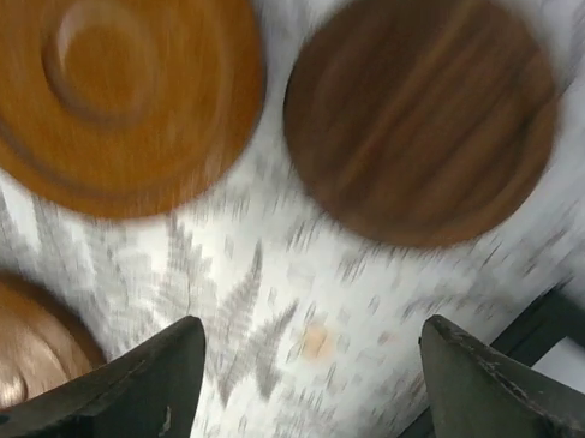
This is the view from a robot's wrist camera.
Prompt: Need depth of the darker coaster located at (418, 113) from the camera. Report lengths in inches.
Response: 6.7 in

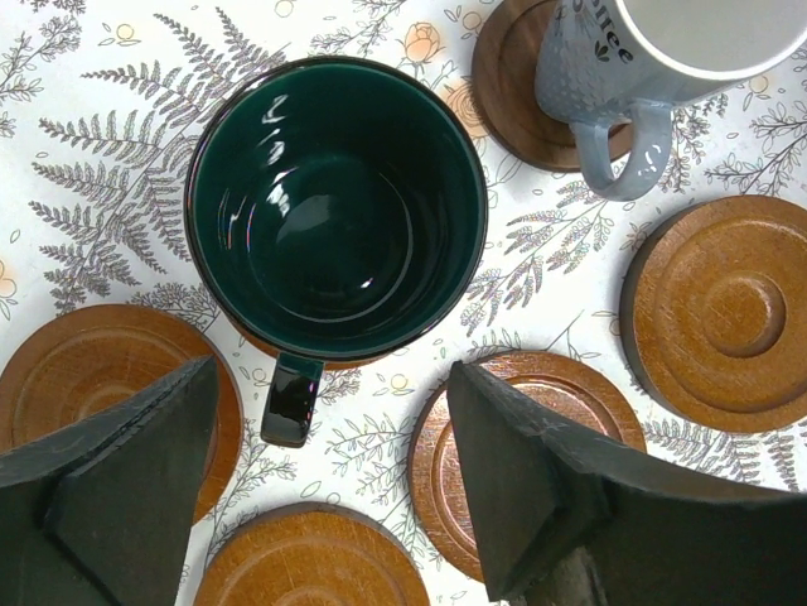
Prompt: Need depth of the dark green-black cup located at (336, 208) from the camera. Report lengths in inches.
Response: 9.4 in

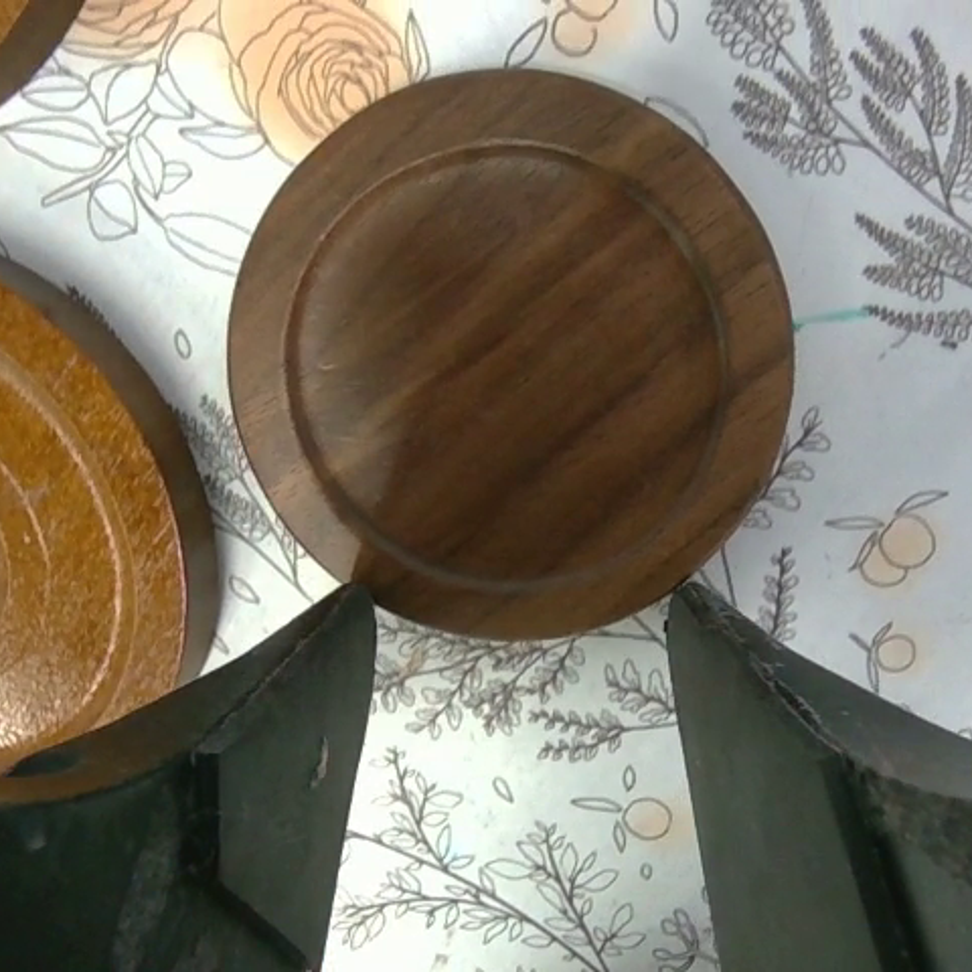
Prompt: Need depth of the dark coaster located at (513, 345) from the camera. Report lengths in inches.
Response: 5.4 in

